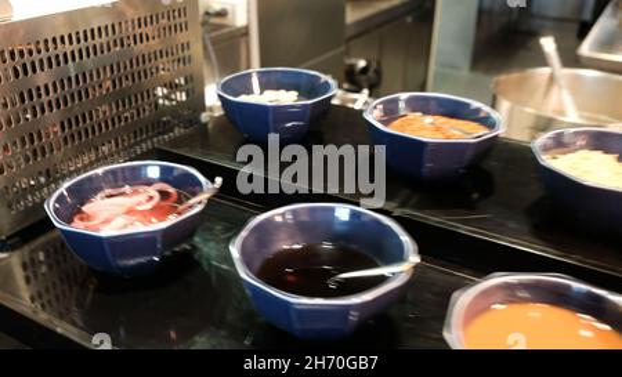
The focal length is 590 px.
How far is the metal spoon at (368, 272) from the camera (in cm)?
69.0
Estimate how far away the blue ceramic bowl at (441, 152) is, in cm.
89.0
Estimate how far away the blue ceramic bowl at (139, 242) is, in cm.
76.2
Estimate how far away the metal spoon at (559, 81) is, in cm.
157.5
